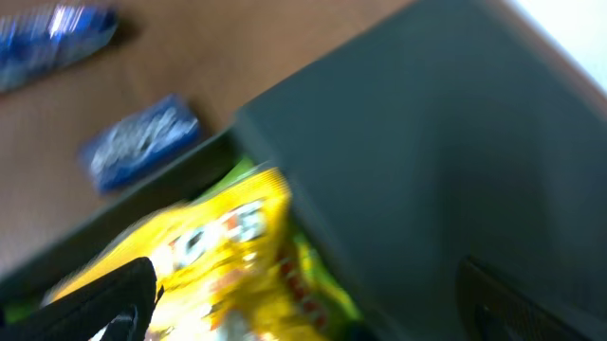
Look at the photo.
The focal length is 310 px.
Centering the tool tip on the yellow packet at x=210, y=242 calls for a sideways translation of 4.4 centimeters left.
From the look of it, the yellow packet at x=210, y=242 is 14.7 centimeters from the camera.
